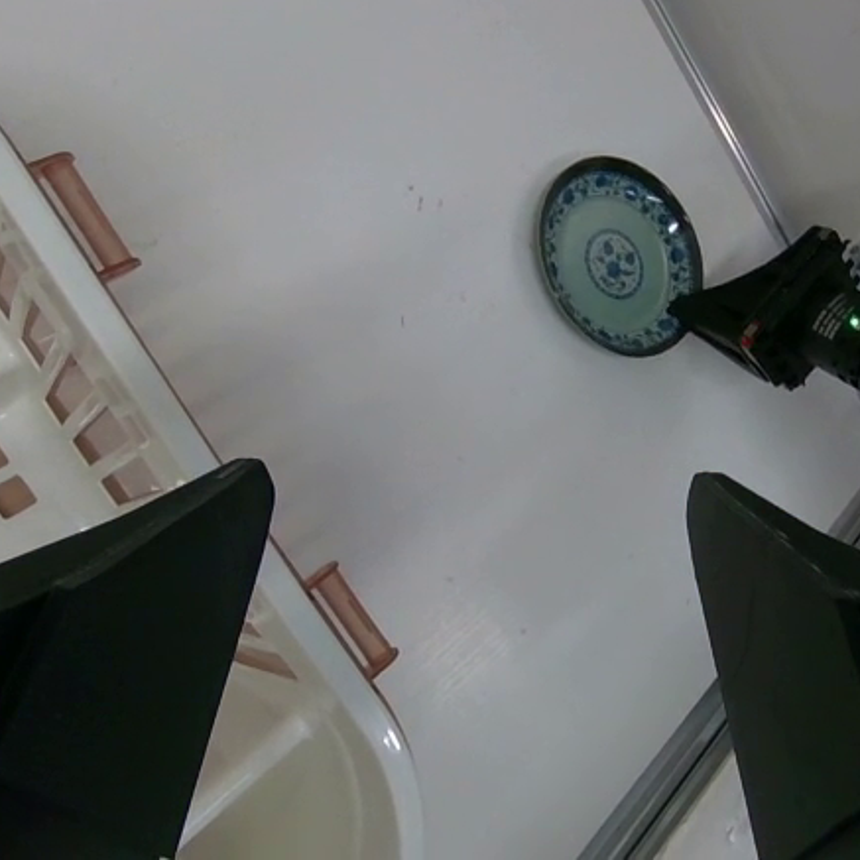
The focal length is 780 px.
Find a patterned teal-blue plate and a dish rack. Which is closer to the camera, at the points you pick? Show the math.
Patterned teal-blue plate: pixel (616, 241), depth ≈ 57.9 cm
Dish rack: pixel (30, 422), depth ≈ 36.1 cm
Comparison: 36.1 < 57.9
Closer to the camera: dish rack
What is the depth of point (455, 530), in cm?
48.0
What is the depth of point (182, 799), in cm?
11.4
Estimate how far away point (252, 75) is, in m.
0.459
